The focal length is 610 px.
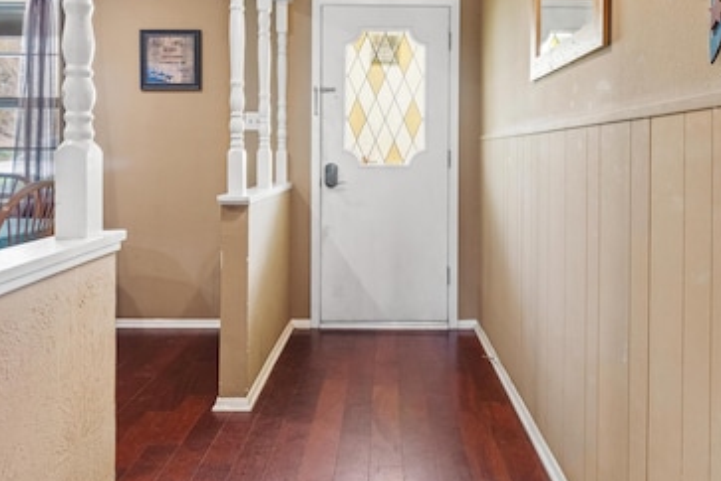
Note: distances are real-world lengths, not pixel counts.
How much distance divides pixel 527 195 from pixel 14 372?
6.42 feet

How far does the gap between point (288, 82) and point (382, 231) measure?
1.10 meters

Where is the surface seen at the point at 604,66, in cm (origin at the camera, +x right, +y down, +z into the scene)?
(67, -48, 160)

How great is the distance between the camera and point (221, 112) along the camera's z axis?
12.4 feet

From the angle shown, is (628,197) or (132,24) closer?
(628,197)

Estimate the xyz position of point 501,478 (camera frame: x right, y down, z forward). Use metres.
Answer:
(0.48, 0.78, 2.12)

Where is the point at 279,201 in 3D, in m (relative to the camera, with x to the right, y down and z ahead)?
(-0.45, -0.22, 3.37)

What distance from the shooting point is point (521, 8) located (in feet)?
8.39

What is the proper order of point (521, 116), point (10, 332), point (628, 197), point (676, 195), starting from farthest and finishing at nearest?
point (521, 116) > point (628, 197) > point (676, 195) > point (10, 332)

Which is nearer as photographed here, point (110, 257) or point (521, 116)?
point (110, 257)

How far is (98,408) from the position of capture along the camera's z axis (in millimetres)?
1381

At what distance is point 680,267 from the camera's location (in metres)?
1.22

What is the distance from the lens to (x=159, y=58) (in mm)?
3743

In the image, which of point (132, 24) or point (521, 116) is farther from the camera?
point (132, 24)

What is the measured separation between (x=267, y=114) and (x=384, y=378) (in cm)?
142

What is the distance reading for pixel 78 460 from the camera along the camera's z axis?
1.29 meters

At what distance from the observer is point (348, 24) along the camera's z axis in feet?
11.9

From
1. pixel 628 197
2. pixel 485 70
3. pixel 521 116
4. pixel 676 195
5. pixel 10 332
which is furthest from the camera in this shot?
pixel 485 70

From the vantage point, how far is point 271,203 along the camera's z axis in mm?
3122

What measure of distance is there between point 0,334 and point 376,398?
1978mm

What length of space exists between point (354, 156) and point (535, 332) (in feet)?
5.85

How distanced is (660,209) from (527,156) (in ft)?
3.96

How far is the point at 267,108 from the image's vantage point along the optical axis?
9.89 ft
